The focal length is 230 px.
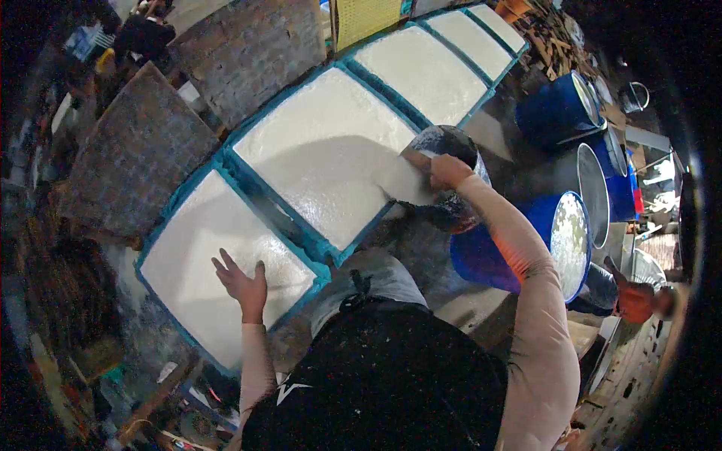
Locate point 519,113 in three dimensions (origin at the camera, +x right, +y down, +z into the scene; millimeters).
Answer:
(1811, -1163, 1672)

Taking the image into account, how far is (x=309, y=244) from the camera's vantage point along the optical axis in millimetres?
666

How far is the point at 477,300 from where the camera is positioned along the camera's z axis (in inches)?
56.80

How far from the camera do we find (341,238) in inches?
26.48

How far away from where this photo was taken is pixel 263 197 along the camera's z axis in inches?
25.52

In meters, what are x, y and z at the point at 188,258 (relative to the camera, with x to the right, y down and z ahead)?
(-0.506, 0.107, 0.608)

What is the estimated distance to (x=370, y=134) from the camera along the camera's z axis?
27.70 inches

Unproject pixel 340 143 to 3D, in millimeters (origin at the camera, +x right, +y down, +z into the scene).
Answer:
(-18, -255, 691)

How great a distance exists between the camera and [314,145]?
68.3 centimetres

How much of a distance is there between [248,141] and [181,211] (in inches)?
12.25

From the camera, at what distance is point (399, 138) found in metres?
0.71

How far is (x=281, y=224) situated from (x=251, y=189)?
0.14 meters

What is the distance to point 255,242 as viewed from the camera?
639 mm

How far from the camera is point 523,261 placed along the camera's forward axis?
296 millimetres

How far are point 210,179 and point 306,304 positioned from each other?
486 mm
